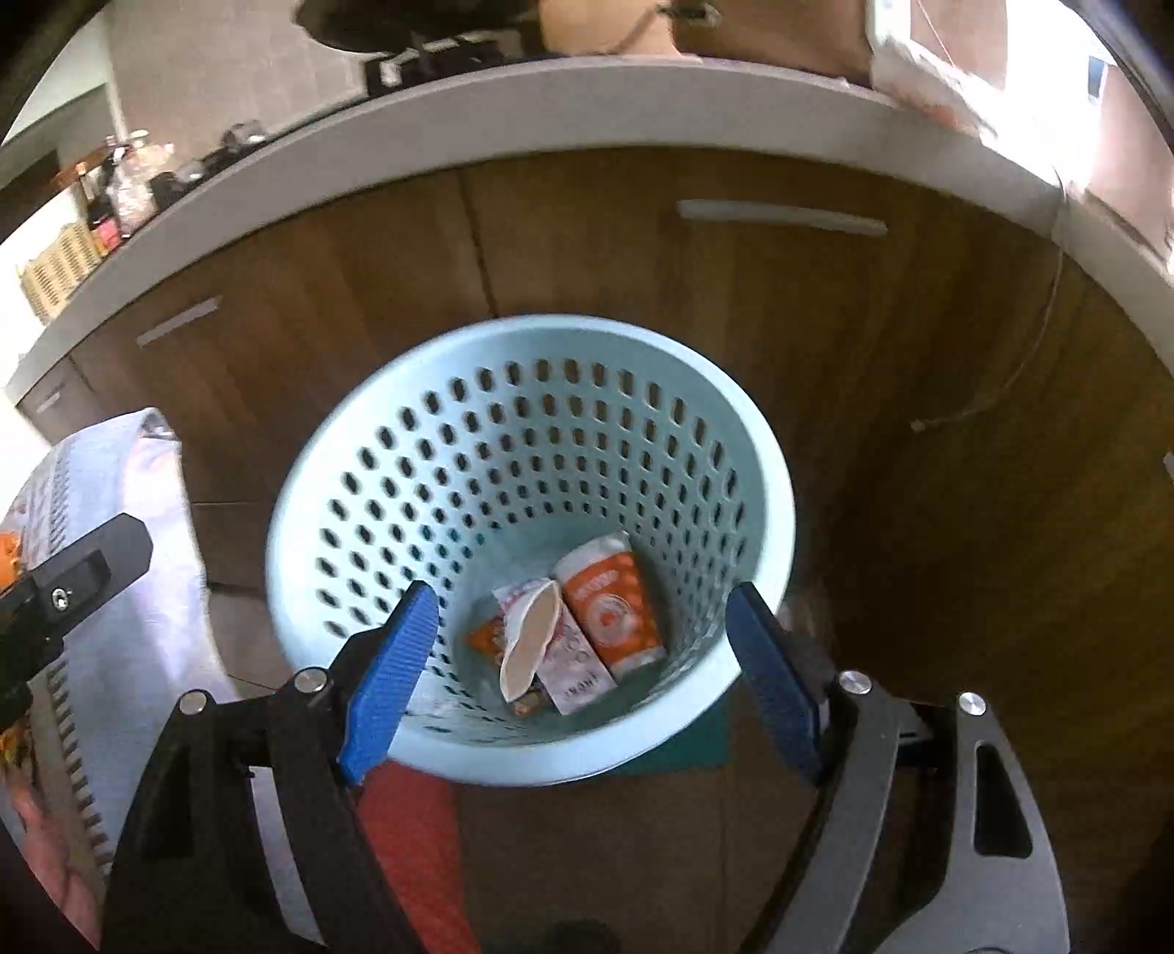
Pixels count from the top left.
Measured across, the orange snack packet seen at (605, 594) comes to 6 centimetres.
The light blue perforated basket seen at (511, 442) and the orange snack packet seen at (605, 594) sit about 15 centimetres from each other.
